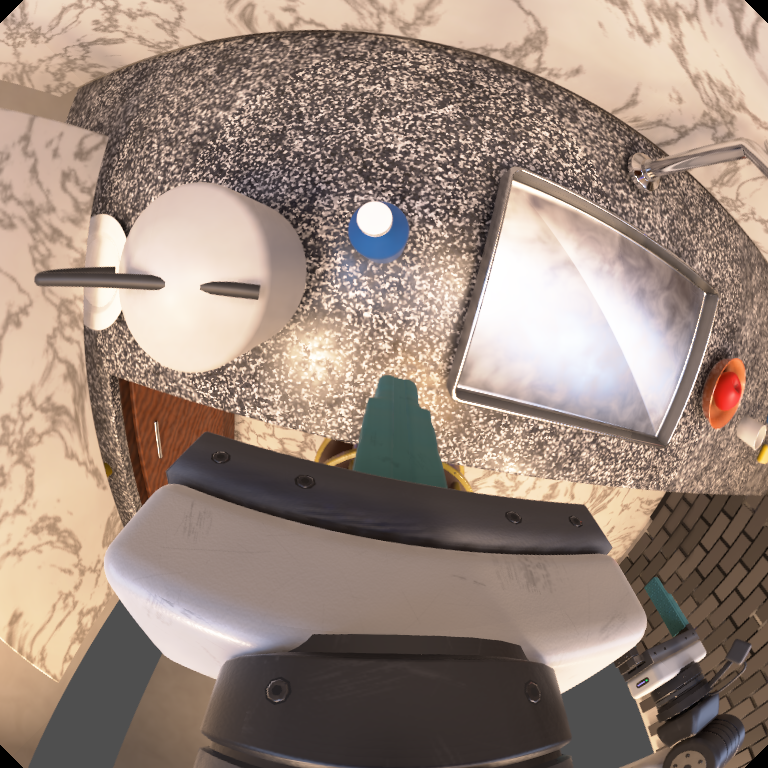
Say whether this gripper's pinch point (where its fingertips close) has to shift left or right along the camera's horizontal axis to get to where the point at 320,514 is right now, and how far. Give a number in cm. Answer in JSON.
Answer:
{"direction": "left", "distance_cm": 1.8}

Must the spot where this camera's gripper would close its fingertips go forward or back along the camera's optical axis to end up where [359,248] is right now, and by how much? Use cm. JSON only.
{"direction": "forward", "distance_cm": 14.2}

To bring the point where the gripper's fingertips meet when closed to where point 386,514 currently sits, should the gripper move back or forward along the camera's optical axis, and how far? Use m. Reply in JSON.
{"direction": "back", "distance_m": 0.123}

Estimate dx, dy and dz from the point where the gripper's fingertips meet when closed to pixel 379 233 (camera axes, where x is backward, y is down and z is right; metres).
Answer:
(-0.075, -0.141, -0.010)

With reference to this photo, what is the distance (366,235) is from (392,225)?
28 mm

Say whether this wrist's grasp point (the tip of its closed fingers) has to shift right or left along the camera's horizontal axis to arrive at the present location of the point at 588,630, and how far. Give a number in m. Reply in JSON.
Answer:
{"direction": "right", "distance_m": 0.032}

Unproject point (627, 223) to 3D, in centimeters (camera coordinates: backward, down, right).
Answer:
(-37.0, -26.7, 40.5)

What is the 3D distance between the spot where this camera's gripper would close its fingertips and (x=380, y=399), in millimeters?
42

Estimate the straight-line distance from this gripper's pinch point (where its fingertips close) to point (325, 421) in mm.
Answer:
404

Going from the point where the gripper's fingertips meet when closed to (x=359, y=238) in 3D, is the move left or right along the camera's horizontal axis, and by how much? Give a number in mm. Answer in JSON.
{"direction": "left", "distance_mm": 32}

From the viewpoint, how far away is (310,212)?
0.45 metres

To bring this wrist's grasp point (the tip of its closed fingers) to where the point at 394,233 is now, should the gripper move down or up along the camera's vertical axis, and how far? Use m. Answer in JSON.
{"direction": "up", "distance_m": 0.162}

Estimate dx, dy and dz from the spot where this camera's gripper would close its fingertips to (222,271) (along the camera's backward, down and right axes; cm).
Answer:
(-9.0, -12.0, -16.7)

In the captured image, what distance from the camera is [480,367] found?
0.51m

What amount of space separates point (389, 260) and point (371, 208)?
0.502 feet

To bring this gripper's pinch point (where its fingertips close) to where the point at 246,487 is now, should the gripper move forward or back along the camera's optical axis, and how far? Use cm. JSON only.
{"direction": "back", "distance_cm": 12.6}

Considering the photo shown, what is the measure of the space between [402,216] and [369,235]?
0.218 feet

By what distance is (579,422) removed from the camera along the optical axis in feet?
1.69

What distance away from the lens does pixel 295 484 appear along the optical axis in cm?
6.4

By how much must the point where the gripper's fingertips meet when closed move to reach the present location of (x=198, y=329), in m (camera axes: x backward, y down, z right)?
(-0.107, -0.065, -0.201)
